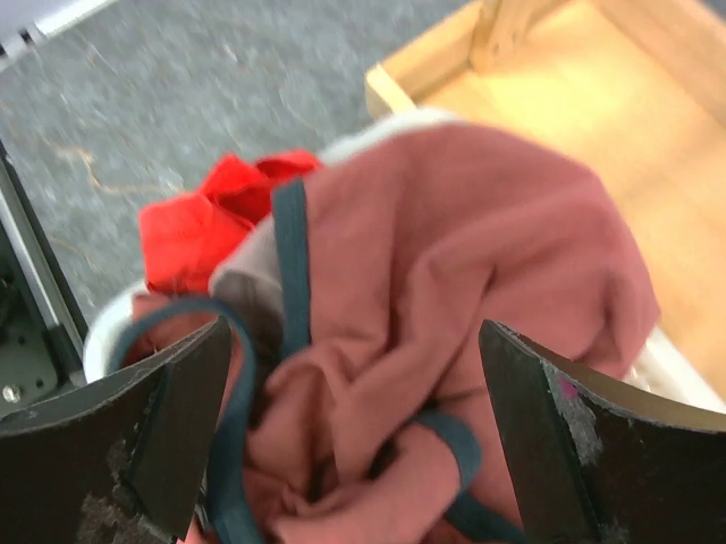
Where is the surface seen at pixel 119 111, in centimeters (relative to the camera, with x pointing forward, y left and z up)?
(41.1, 22.6, 15.1)

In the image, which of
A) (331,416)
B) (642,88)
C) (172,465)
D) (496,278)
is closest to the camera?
(172,465)

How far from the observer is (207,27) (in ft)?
1.40

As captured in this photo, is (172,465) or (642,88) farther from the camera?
(642,88)

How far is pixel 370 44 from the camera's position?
407 millimetres

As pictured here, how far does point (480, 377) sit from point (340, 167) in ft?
0.39

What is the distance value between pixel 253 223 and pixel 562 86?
0.30m

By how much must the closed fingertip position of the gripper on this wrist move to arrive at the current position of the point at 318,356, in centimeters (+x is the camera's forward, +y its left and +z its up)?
(3.5, 1.6, -1.4)

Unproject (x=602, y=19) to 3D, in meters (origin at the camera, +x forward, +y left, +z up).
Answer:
(0.387, -0.213, 0.224)

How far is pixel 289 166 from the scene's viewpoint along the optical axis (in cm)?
24.2

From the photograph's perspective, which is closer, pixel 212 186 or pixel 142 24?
pixel 212 186

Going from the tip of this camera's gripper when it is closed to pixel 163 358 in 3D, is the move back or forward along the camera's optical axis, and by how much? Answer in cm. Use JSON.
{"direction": "back", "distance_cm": 3.9}

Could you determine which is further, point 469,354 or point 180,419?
point 469,354

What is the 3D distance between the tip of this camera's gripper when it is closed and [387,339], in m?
0.04

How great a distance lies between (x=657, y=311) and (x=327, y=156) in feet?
0.62

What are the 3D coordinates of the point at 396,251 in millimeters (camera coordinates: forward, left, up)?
(197, -16, 10)

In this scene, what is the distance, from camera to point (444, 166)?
0.22 metres

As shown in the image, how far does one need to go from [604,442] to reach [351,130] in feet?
1.15

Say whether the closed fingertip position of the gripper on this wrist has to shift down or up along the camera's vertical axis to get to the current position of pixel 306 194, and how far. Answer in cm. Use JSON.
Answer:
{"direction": "up", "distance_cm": 5.8}

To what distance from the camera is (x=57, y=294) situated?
14.63 inches

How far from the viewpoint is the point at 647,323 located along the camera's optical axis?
0.21m

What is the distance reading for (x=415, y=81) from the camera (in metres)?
0.36

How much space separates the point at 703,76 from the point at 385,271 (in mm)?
342

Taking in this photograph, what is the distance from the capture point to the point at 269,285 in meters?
0.21

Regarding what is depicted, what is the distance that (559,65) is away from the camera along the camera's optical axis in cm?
38.0

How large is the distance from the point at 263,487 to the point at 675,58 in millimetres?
435

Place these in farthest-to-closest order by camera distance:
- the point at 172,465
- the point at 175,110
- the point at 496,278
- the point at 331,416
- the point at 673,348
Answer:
1. the point at 175,110
2. the point at 673,348
3. the point at 496,278
4. the point at 331,416
5. the point at 172,465
